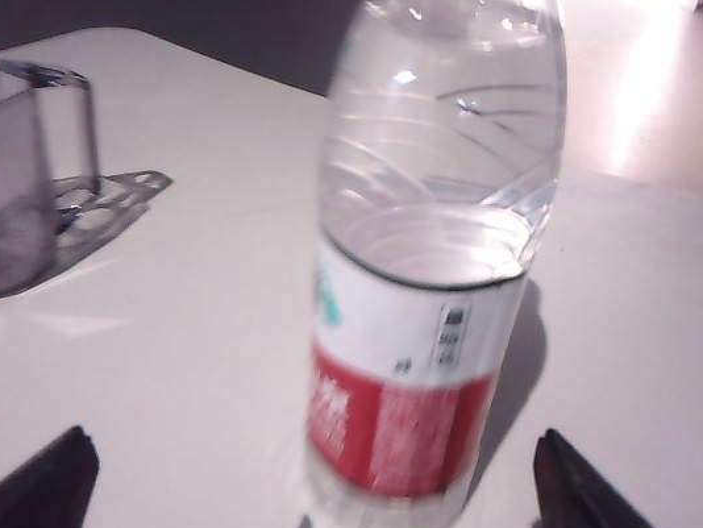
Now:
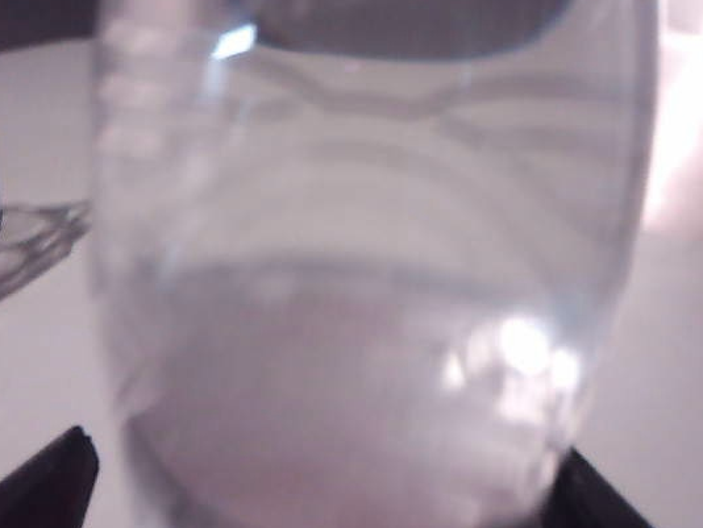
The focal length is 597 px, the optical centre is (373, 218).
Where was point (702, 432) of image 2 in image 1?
[641, 312]
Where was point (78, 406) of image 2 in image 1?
[189, 313]
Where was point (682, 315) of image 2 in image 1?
[629, 235]
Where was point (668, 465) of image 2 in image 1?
[616, 333]
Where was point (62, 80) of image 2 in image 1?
[92, 66]
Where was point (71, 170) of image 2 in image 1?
[127, 144]
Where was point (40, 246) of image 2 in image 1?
[123, 204]
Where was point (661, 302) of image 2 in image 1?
[613, 226]
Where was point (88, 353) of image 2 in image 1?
[186, 278]
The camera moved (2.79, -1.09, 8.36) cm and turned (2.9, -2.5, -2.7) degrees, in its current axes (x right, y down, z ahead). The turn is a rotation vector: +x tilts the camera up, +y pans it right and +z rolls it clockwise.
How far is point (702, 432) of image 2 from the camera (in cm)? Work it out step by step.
In image 1: (641, 312)
Lens distortion: small
With the camera's turn undone = (641, 312) rotated by (-2.9, 2.5, 2.7) degrees = (670, 359)
Parallax in y = 359 - 432 = -73 px
Pixels from centre = 359 - 218 = 141 px
Depth = (focal length * move down - pixels from centre * move ahead) / parallax = (597 * (-1.09) - 141 * 8.36) / (-73) = (-650.73 - 1178.76) / (-73) = -1829.49 / (-73) = 25.1 cm
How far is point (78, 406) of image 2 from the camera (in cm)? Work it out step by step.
In image 1: (189, 313)
Lens distortion: small
With the camera's turn undone = (189, 313) rotated by (-2.9, 2.5, 2.7) degrees = (211, 335)
Parallax in x = 211 - 78 = 133 px
Pixels from centre = 211 - 373 = -162 px
Depth = (focal length * move right - pixels from centre * move ahead) / parallax = (597 * 2.79 - (-162) * 8.36) / 133 = (1665.63 - (-1354.32)) / 133 = 3019.95 / 133 = 22.7 cm
